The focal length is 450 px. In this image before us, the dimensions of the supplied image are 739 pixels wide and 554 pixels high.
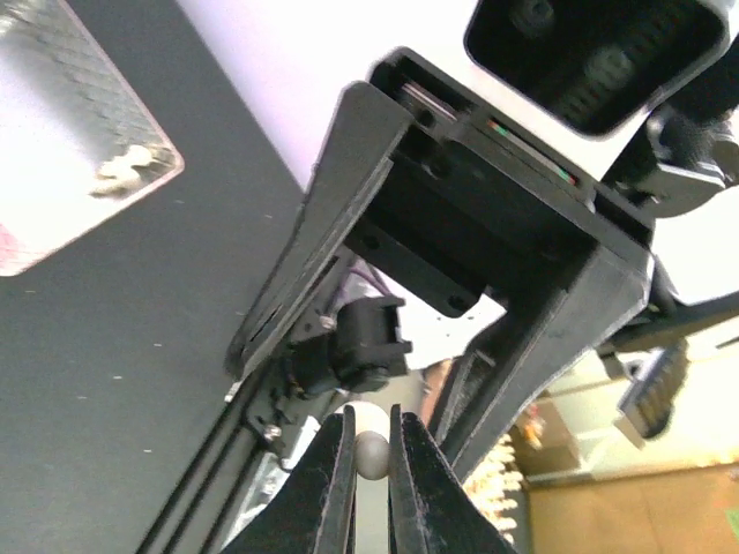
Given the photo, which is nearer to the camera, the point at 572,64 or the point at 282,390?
the point at 572,64

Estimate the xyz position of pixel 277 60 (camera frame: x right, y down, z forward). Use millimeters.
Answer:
(-132, -306, 629)

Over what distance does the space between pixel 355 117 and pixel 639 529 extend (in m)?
3.802

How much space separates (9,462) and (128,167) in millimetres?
243

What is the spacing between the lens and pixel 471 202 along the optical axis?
0.133 m

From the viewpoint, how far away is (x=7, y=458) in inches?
10.57

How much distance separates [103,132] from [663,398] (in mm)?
876

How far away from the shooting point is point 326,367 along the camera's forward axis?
0.462 meters

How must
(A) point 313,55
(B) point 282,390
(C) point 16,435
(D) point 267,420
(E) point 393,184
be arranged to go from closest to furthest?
(E) point 393,184 < (C) point 16,435 < (D) point 267,420 < (B) point 282,390 < (A) point 313,55

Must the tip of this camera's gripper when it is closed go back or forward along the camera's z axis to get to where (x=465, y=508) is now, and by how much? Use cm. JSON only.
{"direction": "back", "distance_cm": 3.9}

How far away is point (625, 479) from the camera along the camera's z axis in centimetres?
327.7

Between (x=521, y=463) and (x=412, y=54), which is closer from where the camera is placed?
(x=412, y=54)

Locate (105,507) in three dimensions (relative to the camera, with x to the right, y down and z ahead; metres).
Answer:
(-0.181, 0.155, 0.305)

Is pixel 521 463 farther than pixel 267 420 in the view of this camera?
Yes

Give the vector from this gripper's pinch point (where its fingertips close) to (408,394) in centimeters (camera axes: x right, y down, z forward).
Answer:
(5.7, 15.0, 63.3)

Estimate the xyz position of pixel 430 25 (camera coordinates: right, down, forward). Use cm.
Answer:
(7.3, -32.2, 57.0)

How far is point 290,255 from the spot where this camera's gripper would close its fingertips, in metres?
0.045

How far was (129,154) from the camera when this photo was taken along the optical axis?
40.4 cm

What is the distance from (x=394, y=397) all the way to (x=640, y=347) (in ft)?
1.176

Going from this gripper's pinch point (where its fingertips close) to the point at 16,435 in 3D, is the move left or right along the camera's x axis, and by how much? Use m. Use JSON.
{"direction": "left", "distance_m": 0.220}

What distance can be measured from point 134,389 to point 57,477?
7.8 cm

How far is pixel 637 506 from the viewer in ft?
10.172

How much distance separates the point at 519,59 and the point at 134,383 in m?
0.356

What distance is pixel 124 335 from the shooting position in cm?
35.9

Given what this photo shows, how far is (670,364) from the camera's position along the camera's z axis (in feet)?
2.155

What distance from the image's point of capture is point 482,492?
78.6 centimetres

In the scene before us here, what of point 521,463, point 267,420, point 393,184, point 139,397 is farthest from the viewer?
point 521,463
